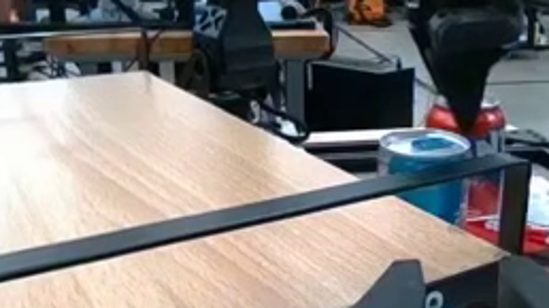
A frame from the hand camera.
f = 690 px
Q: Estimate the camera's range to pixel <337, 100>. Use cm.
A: Pixel <337, 100> sits about 264.1 cm away.
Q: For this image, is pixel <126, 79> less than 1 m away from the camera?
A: yes
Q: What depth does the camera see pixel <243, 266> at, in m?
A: The depth is 0.204 m.
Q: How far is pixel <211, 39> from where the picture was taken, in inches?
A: Roughly 28.0 in from the viewpoint.
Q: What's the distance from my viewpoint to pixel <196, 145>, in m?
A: 0.325 m.
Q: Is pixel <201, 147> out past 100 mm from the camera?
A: yes
